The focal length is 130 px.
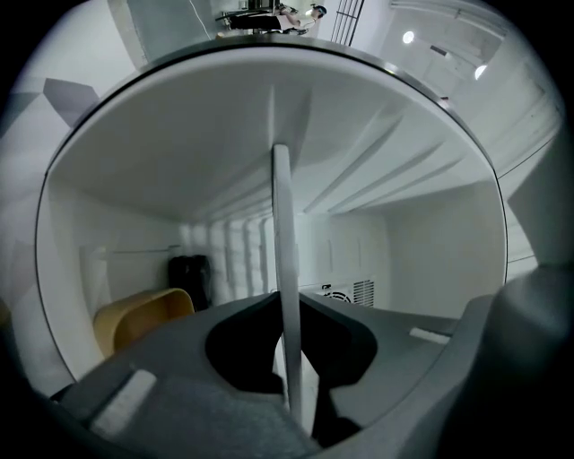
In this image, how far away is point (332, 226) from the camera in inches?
9.12

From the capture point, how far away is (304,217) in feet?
0.742

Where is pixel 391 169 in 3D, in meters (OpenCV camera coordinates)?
(0.078, -0.043, 0.082)

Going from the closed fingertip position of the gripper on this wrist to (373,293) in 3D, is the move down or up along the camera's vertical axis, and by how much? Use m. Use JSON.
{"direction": "down", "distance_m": 0.079}

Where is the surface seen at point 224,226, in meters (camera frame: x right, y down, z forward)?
(-0.103, -0.002, 0.214)

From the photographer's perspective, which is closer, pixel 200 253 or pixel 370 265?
pixel 200 253

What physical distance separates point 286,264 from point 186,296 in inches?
5.56

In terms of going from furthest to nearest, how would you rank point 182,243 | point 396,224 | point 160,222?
point 396,224, point 182,243, point 160,222

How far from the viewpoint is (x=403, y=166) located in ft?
0.246

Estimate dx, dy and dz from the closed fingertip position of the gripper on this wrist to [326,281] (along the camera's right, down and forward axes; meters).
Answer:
(0.063, 0.042, 0.113)

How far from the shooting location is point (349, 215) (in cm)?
23.5

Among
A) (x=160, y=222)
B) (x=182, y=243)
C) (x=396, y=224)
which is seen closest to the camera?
(x=160, y=222)

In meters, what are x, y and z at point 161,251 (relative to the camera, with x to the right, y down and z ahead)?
(-0.172, 0.033, 0.147)

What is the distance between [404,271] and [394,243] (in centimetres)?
5.7

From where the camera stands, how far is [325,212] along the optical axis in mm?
219

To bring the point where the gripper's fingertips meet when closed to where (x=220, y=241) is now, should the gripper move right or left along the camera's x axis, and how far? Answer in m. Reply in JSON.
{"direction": "left", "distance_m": 0.118}

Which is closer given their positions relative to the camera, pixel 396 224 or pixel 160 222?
pixel 160 222

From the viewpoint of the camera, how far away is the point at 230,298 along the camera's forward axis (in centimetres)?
20.3

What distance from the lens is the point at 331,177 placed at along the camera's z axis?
0.365 feet

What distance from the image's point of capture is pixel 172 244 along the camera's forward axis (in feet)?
0.548

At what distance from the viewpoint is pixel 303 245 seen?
22.5 cm

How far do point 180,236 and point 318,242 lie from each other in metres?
0.227

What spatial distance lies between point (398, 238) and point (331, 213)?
0.144m

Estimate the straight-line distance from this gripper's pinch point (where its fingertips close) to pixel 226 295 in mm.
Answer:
154

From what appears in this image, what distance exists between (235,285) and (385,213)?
312mm

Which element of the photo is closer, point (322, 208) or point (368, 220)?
point (322, 208)

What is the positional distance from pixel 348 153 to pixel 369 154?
19mm
